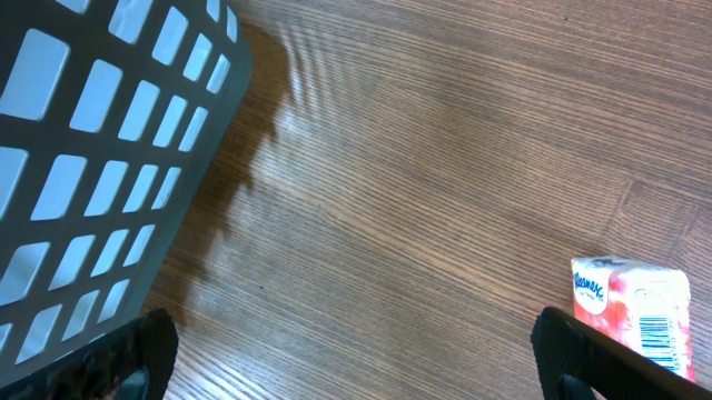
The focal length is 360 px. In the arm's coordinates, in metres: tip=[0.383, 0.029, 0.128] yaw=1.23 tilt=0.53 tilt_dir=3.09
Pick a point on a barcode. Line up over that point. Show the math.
Barcode: at (659, 346)
Where the gripper would land: (391, 264)
Error right in the picture: about 0.123 m
Error up in the picture: about -0.026 m
Picture right, in the arm's axes = (cos(yaw), sin(yaw)) = (cos(1.23), sin(1.23)) = (0.334, 0.942)
Picture up, in the arm's axes = (-sin(yaw), cos(yaw)) = (-0.942, 0.334)
Move = error right * picture right + error up * picture up = 0.123 * (0.334, 0.942) + (-0.026) * (-0.942, 0.334) = (0.066, 0.107) m
Target = tip + move = (0.383, 0.029) + (0.066, 0.107) = (0.449, 0.136) m
Length of the move = sqrt(0.066^2 + 0.107^2) = 0.126 m
Lined up before the move (within 0.02 m)? 0.126 >= 0.02, so no
